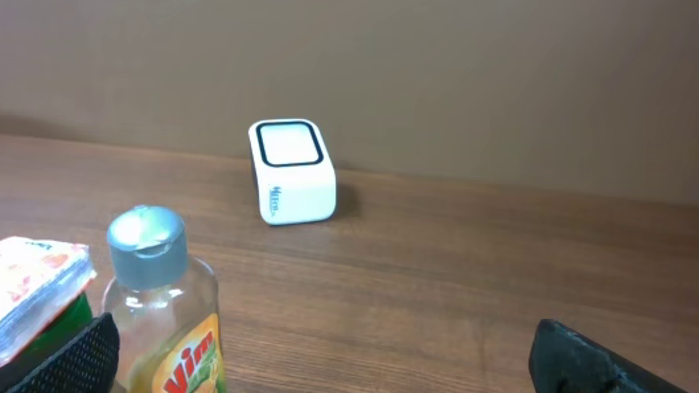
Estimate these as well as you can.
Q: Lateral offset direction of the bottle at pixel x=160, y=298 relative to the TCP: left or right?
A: left
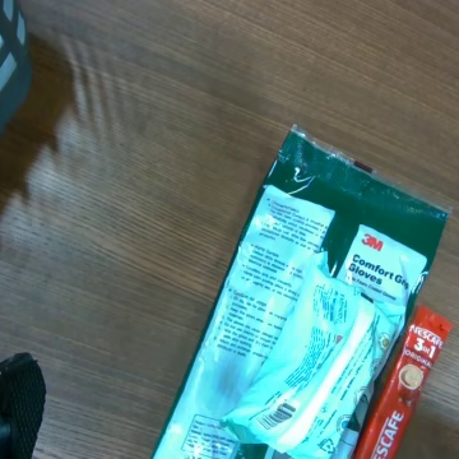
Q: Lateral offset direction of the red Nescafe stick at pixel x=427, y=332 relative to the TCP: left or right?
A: right
